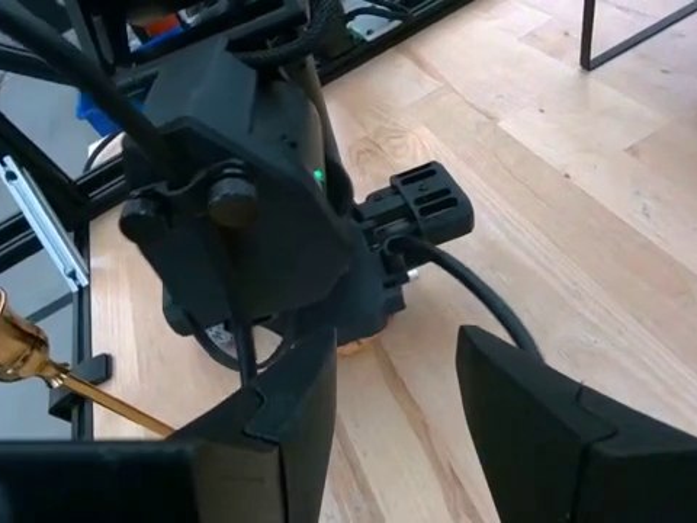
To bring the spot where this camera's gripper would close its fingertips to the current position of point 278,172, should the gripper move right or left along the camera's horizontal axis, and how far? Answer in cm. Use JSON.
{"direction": "left", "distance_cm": 3.0}

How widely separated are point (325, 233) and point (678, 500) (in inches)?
4.31

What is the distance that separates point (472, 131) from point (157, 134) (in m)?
0.359

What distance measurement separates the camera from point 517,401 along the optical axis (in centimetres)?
7.4

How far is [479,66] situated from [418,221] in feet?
1.005

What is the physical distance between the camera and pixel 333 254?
147 millimetres

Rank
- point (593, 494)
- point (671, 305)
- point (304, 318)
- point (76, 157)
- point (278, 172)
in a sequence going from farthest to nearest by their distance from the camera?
point (76, 157) → point (671, 305) → point (304, 318) → point (278, 172) → point (593, 494)

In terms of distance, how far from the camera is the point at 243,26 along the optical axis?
0.153 meters

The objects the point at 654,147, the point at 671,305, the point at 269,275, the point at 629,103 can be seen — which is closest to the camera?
the point at 269,275

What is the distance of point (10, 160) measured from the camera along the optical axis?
0.474 meters

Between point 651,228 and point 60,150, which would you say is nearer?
point 651,228

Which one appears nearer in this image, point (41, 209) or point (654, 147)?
point (654, 147)

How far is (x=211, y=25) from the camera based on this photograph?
0.154 metres

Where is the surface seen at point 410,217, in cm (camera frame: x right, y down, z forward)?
(3.4, -2.5, 26.2)

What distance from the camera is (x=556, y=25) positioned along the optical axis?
0.480 metres

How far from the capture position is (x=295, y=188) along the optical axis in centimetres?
12.9

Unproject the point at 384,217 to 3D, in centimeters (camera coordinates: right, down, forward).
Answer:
(2.0, -2.5, 26.3)

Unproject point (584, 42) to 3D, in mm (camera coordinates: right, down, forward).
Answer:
(206, -191, 407)

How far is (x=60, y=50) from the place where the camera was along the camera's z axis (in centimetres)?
10.1

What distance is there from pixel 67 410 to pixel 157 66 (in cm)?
34.9

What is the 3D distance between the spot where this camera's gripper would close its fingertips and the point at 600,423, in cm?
5.3

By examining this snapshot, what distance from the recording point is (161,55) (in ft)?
0.526

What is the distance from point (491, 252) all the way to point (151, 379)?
285 millimetres

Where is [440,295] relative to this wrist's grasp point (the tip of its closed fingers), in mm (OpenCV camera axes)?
(55, 5, 226)

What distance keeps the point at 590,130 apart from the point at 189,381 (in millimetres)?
378

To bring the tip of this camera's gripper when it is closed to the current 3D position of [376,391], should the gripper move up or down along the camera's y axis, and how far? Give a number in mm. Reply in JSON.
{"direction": "down", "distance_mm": 66}

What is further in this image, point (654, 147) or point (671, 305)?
point (654, 147)
